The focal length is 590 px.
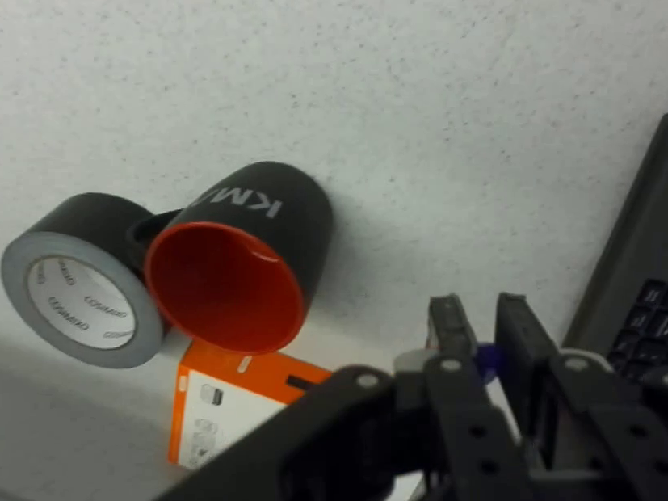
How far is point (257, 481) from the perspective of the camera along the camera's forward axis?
0.092m

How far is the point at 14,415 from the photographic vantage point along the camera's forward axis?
61.2 cm

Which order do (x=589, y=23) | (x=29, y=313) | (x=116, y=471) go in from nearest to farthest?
1. (x=589, y=23)
2. (x=29, y=313)
3. (x=116, y=471)

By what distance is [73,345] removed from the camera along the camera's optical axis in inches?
17.70

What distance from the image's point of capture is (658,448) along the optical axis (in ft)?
0.295

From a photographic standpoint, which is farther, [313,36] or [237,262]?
[237,262]

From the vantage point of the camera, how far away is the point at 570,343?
0.353 metres

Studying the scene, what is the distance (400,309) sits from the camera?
398mm

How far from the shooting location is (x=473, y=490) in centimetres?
8.2

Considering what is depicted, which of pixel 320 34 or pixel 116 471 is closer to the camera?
pixel 320 34

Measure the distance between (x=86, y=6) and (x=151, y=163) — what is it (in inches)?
3.77

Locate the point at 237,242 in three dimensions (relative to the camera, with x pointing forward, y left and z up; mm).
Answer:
(364, 58, 5)

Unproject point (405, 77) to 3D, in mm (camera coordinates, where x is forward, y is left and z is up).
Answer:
(312, -38, 91)

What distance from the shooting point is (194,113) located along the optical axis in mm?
361

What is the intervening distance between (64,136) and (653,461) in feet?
1.306

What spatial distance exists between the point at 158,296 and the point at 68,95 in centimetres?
14.8

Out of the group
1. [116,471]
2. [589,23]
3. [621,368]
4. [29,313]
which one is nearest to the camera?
[589,23]

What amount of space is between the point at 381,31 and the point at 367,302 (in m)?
0.178

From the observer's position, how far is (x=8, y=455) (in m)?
0.662

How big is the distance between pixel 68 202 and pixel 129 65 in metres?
0.110

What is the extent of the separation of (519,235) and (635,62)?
0.110 meters

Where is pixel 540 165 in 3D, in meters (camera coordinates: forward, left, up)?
(0.316, -0.112, 0.046)

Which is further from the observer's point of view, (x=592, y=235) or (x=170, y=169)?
(x=170, y=169)
